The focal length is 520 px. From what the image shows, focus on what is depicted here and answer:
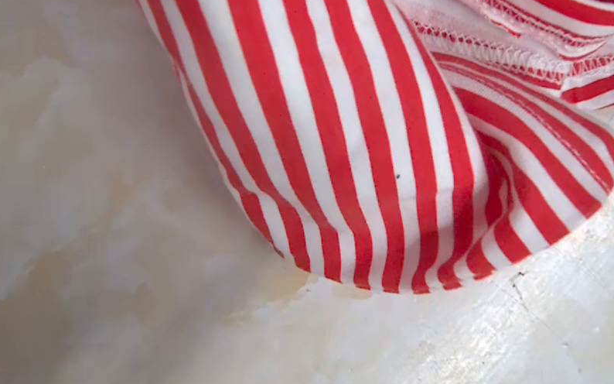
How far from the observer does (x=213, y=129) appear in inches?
4.61

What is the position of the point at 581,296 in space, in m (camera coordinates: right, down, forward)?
(0.099, 0.035, 0.178)

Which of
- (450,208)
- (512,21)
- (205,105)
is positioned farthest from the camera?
(512,21)

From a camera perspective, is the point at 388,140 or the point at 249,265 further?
the point at 249,265

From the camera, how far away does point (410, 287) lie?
14.9 cm

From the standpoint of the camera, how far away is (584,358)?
0.585 ft

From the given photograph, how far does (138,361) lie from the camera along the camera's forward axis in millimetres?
173

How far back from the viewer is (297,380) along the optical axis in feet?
0.573

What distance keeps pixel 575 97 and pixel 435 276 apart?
82 mm

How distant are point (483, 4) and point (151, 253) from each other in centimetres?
13.0

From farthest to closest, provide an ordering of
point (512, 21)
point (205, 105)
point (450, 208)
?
point (512, 21), point (450, 208), point (205, 105)

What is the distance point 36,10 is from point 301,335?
0.127m

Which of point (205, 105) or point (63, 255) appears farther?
point (63, 255)

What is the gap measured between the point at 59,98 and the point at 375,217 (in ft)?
0.351

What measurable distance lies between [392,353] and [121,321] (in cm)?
8.8

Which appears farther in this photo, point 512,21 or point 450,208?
point 512,21

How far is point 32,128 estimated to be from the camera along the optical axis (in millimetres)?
170

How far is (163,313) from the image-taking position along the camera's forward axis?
6.80 inches

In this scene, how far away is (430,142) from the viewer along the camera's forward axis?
0.125m

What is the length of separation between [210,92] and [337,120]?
0.091 feet

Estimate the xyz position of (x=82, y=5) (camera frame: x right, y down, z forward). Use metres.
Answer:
(-0.070, -0.055, 0.169)

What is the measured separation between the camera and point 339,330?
0.175 m

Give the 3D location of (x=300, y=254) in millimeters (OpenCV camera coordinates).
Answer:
(-1, 17, 152)
